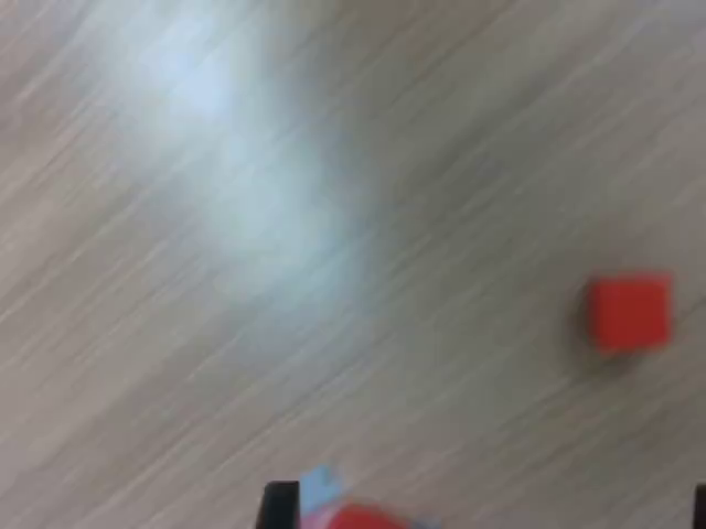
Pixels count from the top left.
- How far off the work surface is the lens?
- 0.302 metres
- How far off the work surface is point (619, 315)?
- 0.026 metres
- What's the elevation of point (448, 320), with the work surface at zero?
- 0.000 metres
